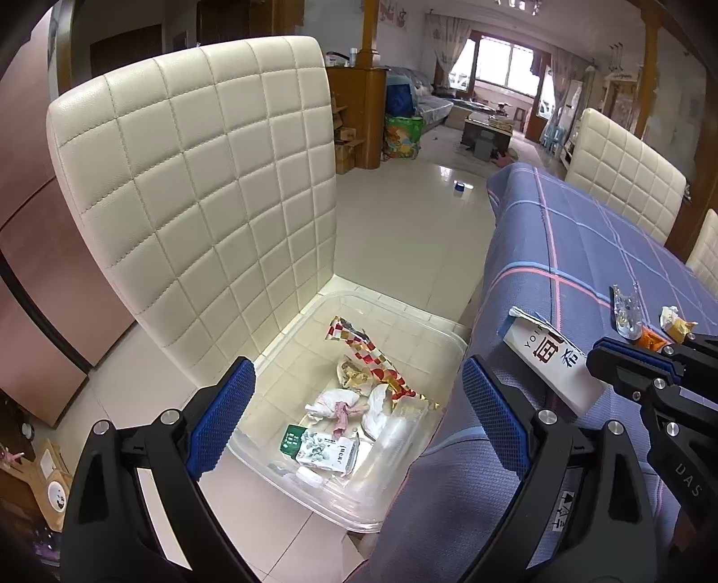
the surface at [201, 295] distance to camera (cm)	31.2
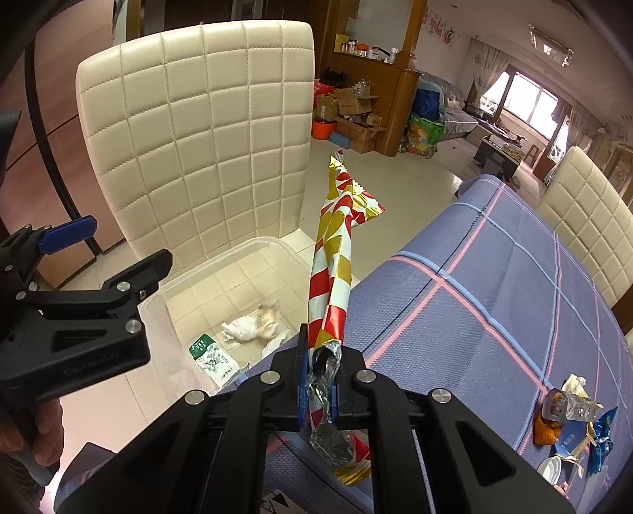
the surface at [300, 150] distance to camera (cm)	44.2
